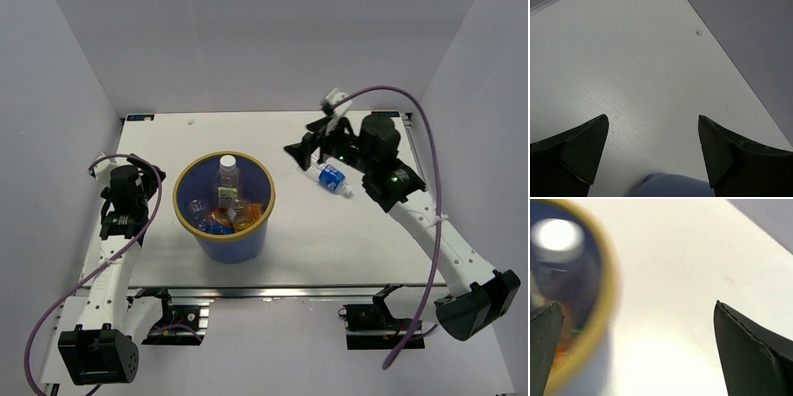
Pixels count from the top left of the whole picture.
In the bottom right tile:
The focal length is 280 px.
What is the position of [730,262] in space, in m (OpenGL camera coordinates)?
(0.151, 0.076, -0.623)

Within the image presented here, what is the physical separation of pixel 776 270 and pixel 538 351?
23.32 inches

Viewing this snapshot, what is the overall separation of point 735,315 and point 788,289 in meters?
0.529

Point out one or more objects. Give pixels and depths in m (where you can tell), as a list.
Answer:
- bin (608, 277): 0.264 m
- white-capped clear bottle (559, 241)

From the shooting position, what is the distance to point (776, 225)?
634 mm

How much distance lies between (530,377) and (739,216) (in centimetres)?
67.2

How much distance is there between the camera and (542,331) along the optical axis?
0.399 ft

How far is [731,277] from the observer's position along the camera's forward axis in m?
0.605

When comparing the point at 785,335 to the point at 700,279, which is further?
the point at 700,279

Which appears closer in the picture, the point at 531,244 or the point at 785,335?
the point at 531,244

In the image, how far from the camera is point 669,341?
0.528 meters

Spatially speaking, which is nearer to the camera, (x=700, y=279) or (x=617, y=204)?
(x=700, y=279)

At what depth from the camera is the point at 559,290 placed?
0.307 metres

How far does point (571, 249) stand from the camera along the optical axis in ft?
0.869

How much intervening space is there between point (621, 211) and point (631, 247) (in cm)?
11.7

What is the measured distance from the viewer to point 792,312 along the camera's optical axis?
1.884ft

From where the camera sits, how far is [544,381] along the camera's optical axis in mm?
128

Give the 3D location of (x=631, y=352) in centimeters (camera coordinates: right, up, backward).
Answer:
(-5.4, -9.8, -51.3)
